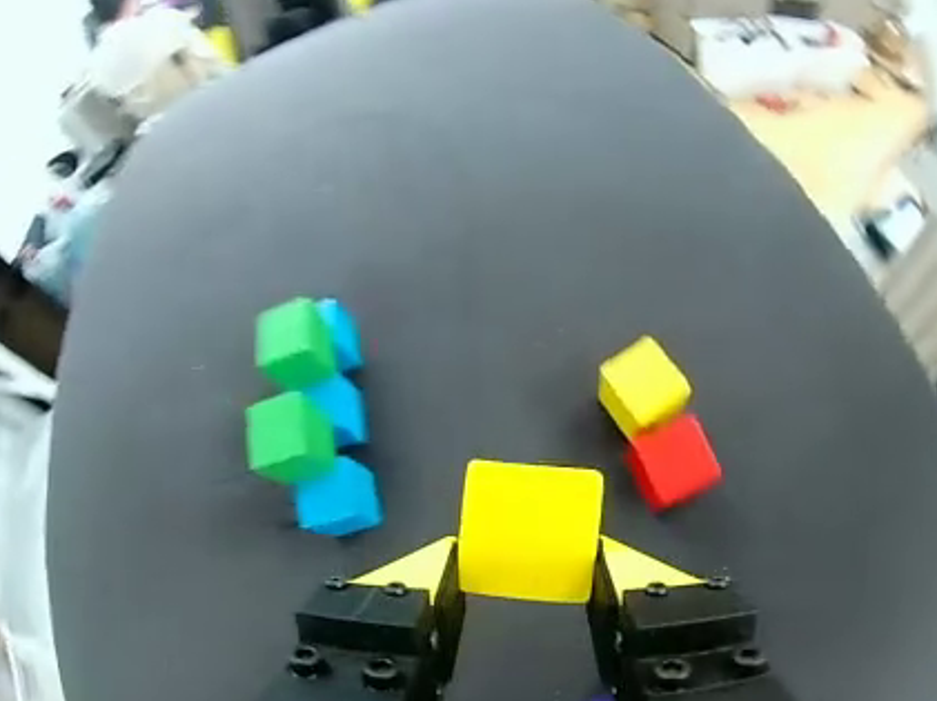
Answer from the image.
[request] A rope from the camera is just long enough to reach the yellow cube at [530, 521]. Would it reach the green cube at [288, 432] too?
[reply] no
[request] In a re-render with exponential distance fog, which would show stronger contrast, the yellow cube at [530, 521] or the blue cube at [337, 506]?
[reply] the yellow cube
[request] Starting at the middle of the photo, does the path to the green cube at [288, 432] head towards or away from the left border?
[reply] towards
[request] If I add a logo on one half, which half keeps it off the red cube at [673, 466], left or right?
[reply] left
